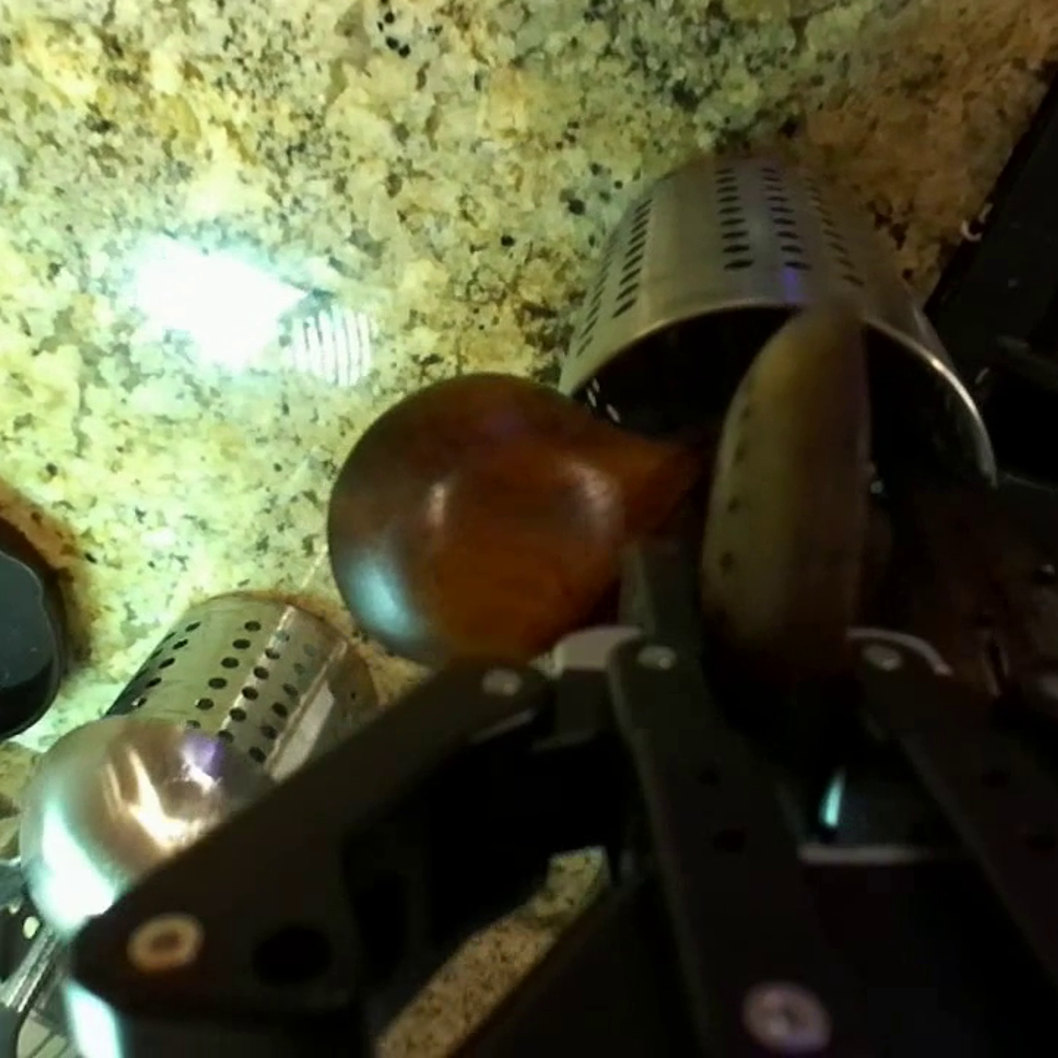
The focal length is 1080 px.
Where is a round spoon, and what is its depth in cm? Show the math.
Pixel: (485, 516)
Edge pixels: (385, 644), (575, 401)
Size in pixels = sqrt((575 - 385)^2 + (644 - 401)^2) = 308 px
Real size ≈ 7.5 cm
Distance from the camera = focal length * real size / size in pixels = 1080 * 7.5 / 308 = 26.3 cm
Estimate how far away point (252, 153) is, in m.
0.439
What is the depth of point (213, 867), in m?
0.085
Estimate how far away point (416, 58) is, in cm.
41.2
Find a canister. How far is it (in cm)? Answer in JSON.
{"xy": [750, 243], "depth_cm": 30.5}
